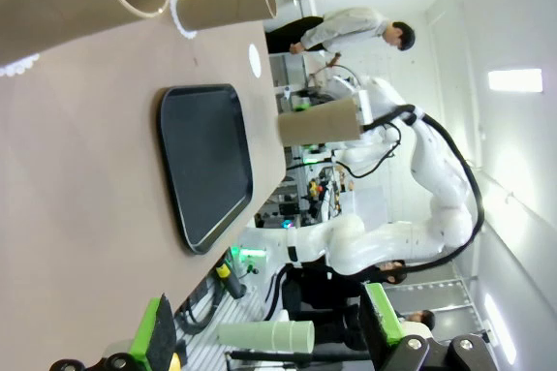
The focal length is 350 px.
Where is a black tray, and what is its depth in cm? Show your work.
Location: (204, 150)
Edges: (193, 86), (219, 234)
Size in pixels = √((219 - 193)² + (234 - 86)²) = 150 px
Actual size ≈ 26.1 cm
Depth = focal length × actual size / size in pixels = 350 × 26.1 / 150 = 60.9 cm
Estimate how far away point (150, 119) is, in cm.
46.6
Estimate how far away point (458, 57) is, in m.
3.404
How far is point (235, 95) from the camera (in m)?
0.756
